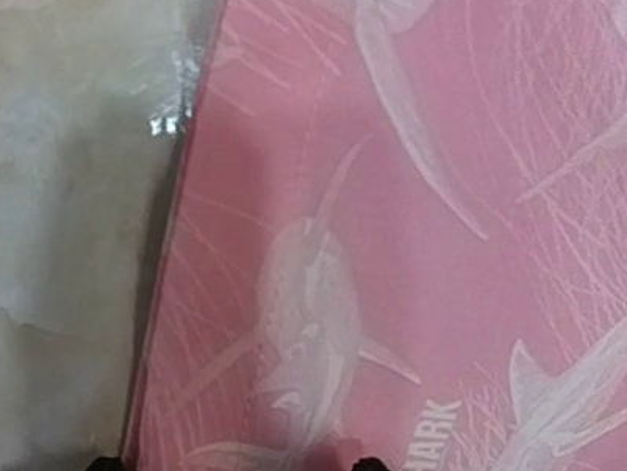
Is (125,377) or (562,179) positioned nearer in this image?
(125,377)

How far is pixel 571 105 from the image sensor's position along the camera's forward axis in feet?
0.369

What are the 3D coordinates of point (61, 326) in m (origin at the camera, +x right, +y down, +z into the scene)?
(-0.045, 0.017, 0.087)

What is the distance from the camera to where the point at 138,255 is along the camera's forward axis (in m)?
0.090

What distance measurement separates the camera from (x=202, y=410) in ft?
0.312

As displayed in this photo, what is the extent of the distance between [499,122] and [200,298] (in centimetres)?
7.1

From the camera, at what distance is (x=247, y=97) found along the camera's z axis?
9.2 cm

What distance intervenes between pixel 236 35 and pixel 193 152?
0.023 meters

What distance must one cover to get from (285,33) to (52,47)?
4.3cm

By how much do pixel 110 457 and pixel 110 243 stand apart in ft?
0.140

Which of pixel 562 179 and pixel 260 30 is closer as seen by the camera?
pixel 260 30

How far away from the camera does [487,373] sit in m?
0.113

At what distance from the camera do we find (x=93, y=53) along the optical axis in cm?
8.4

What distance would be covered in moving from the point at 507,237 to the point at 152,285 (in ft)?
0.241

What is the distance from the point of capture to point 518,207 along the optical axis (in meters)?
0.110

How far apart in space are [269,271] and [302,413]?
0.030 meters

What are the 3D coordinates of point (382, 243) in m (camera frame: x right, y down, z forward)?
(0.013, 0.002, 0.102)

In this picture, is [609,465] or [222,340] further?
[609,465]

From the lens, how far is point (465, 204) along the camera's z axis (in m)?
0.106

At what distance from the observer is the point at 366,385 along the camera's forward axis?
0.105 meters

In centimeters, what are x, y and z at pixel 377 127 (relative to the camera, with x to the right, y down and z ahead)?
(1.2, -2.0, 10.0)
